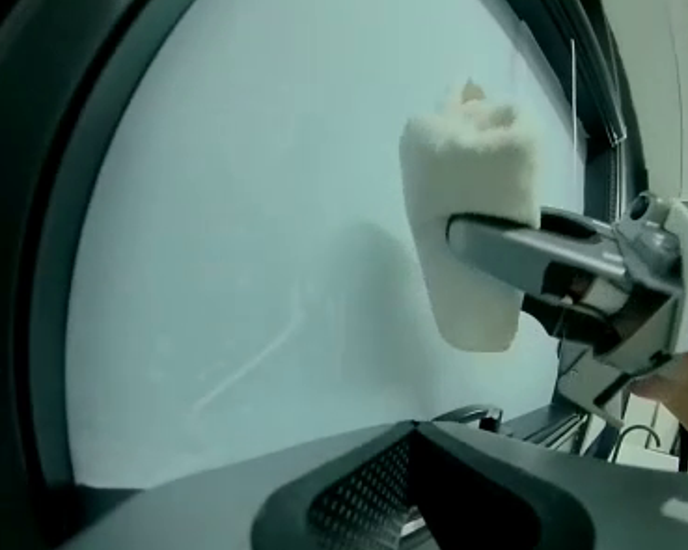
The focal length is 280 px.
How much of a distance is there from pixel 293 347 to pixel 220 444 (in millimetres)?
92

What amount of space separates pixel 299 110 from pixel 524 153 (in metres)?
0.17

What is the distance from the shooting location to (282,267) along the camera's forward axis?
208mm

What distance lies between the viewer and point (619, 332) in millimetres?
96

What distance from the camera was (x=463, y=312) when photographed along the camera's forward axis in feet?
0.59

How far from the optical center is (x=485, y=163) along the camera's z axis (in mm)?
110

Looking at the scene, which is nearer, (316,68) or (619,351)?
(619,351)

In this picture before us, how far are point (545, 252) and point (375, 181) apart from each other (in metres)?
0.16

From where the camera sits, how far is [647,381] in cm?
10.5

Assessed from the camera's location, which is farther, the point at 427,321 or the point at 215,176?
the point at 427,321

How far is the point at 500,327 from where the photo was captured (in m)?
0.17

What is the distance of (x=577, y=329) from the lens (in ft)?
0.42

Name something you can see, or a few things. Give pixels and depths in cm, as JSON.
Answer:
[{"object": "cloth", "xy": [470, 166], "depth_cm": 11.6}]

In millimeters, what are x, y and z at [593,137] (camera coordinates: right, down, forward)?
(662, -404, 539)

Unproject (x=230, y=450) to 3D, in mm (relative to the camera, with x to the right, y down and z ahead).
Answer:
(-92, 130, 194)

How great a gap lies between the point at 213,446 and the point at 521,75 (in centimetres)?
64.1

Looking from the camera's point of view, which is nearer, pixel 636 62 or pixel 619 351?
pixel 619 351

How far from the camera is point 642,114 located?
42.85 inches
